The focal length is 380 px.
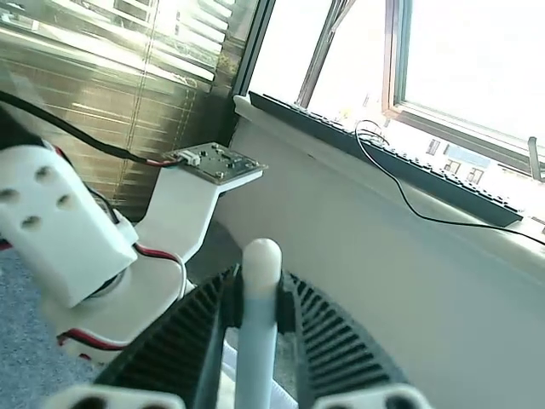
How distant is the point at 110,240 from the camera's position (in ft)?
0.461

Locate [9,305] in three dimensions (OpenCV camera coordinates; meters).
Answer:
(-0.317, 0.116, 0.445)

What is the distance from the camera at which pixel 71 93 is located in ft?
2.014

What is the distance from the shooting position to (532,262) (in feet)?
1.256

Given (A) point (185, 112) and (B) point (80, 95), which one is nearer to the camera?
(B) point (80, 95)

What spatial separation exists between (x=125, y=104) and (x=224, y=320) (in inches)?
25.77

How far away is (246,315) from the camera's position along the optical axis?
0.122 m

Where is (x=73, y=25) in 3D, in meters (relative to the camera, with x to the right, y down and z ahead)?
(-0.310, -0.265, 0.569)

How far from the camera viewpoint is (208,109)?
2.541ft

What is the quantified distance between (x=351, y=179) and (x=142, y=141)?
0.406 metres

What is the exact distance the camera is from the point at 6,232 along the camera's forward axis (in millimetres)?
117

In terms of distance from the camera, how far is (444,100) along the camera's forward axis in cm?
97.9

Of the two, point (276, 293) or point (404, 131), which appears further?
point (404, 131)

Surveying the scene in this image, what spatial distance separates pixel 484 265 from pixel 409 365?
0.171m

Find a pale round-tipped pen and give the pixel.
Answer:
(257, 327)

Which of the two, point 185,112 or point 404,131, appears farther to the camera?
point 404,131

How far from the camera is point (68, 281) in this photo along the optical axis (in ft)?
0.447

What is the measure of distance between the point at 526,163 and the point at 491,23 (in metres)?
0.302
